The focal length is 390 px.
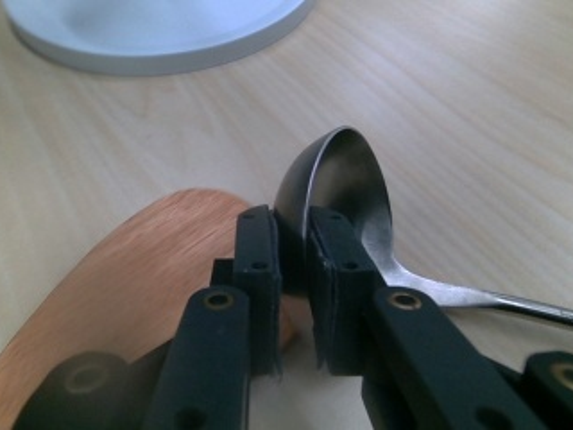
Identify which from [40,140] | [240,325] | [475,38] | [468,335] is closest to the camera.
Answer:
[240,325]

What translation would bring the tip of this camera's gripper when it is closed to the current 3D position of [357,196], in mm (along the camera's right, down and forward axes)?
(25, -13, 30)

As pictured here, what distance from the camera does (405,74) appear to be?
0.219m

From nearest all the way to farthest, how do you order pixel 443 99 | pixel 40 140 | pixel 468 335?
pixel 468 335
pixel 40 140
pixel 443 99

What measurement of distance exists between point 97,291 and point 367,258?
10.0 cm

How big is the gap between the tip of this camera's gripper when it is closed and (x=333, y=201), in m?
0.034

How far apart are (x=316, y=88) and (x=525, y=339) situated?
146 mm

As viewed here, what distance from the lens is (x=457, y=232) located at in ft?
0.536

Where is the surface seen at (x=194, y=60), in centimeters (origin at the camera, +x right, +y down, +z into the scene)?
(-5.0, -8.4, 20.7)

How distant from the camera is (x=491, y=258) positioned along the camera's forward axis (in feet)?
0.517

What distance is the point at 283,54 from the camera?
8.80 inches

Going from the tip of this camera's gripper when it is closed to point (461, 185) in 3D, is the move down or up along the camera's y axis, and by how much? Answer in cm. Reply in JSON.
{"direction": "up", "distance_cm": 1.9}

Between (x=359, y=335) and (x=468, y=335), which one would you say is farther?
(x=468, y=335)

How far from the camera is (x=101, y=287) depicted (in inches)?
5.24

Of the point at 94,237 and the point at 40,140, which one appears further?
the point at 40,140

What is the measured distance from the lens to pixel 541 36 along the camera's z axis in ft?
0.798

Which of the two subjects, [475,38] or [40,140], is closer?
[40,140]

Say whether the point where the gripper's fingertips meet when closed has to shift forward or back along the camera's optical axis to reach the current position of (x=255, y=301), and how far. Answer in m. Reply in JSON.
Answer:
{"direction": "back", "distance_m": 0.038}

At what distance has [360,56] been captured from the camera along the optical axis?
0.741 feet

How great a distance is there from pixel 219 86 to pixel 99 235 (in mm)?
102

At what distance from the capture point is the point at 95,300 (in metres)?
0.130

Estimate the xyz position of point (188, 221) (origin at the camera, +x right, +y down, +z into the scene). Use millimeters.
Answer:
(-38, 2, 149)

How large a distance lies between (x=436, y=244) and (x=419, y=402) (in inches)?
4.53

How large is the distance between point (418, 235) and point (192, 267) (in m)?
0.090

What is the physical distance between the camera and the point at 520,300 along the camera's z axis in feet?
0.482

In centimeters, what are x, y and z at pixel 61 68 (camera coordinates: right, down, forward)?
(-12.7, -8.2, 20.9)

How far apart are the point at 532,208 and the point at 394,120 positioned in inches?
2.81
